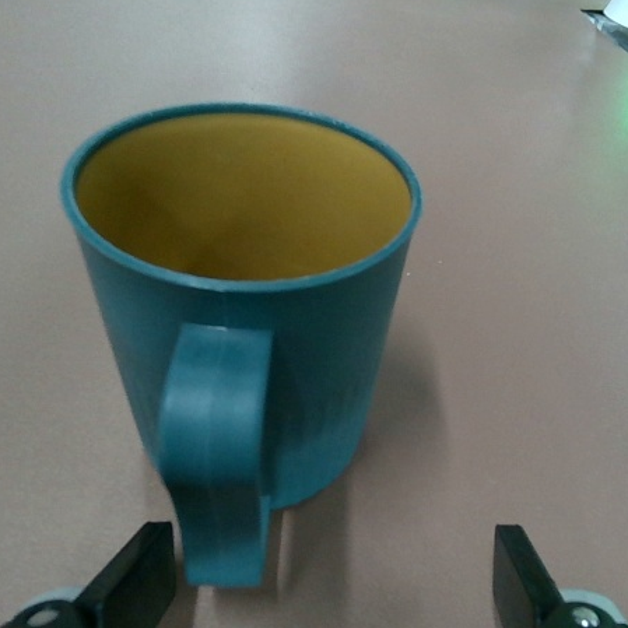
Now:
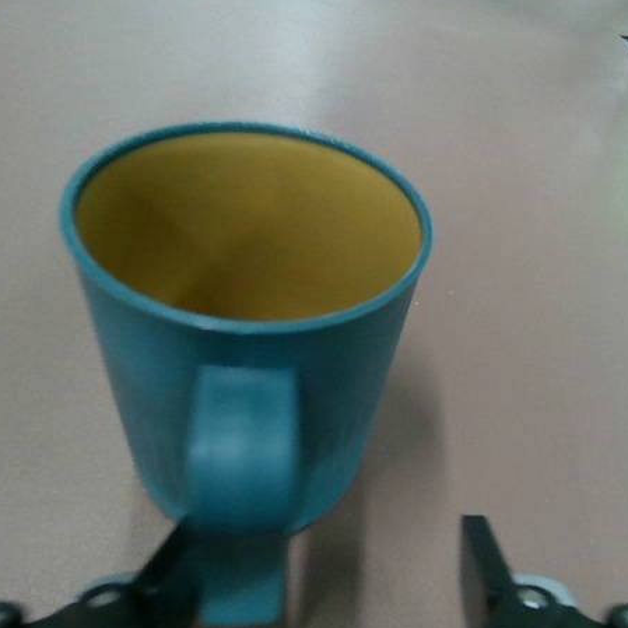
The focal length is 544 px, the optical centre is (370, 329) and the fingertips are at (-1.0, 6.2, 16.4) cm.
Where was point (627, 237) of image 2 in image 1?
[602, 200]
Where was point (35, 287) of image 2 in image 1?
[36, 281]
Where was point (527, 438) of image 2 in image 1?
[523, 407]
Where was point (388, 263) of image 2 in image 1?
[377, 230]
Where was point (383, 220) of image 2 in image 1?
[372, 189]
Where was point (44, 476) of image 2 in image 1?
[67, 457]
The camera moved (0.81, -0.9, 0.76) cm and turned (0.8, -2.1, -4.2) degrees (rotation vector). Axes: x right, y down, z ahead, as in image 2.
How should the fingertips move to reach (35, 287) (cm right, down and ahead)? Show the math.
In image 1: (36, 281)
Lens distortion: small
Without the rotation = (36, 281) rotated by (-0.8, 2.1, 4.2) degrees = (67, 267)
Disparity in x = 67 − 35 = 32 px
Pixels from centre = 67 − 370 = -303 px
Depth = (focal length × move right − pixels from centre × move ahead) ÷ disparity = (544 × 0.81 − (-303) × 0.76) ÷ 32 = (440.64 − (-230.28)) ÷ 32 = 670.92 ÷ 32 = 21.0 cm
Right of the camera ≈ -13.1 cm
Down from the camera ≈ -1.6 cm
From the fingertips = (right, down, depth) − fingertips = (-13.1, -1.6, 21.0) − (-1.0, 6.2, 16.4) = (-12.1, -7.8, 4.6) cm
If I closed now, would that point be between the fingertips? no
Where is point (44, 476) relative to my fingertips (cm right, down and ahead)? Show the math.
In image 1: (67, 457)
Lens distortion: small
Without the rotation = (67, 457) rotated by (-0.8, 2.1, 4.2) degrees = (83, 441)
Disparity in x = 83 − 44 = 39 px
Pixels from centre = 83 − 370 = -287 px
Depth = (focal length × move right − pixels from centre × move ahead) ÷ disparity = (544 × 0.81 − (-287) × 0.76) ÷ 39 = (440.64 − (-218.12)) ÷ 39 = 658.76 ÷ 39 = 16.9 cm
Right of the camera ≈ -10.3 cm
Down from the camera ≈ 4.6 cm
From the fingertips = (right, down, depth) − fingertips = (-10.3, 4.6, 16.9) − (-1.0, 6.2, 16.4) = (-9.3, -1.6, 0.5) cm
If I closed now, would that point be between the fingertips? no
